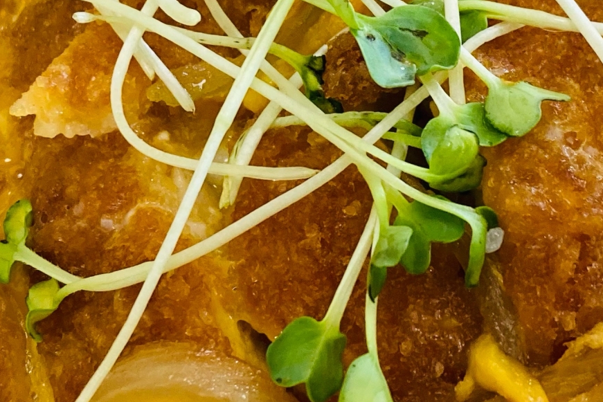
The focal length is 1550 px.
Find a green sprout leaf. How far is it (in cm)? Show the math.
Location: (24, 254)
Edge pixels: (6, 207), (42, 339)
Apparent span = √((42 - 6)² + (339 - 207)²) = 137 px
Actual span ≈ 1.4 cm
Depth = focal length · actual span / apparent span = 1550 · 1.4 / 137 = 15.8 cm
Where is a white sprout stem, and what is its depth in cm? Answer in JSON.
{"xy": [596, 46], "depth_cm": 15.5}
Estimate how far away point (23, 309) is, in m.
0.166
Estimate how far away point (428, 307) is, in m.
0.155
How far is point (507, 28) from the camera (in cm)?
16.0
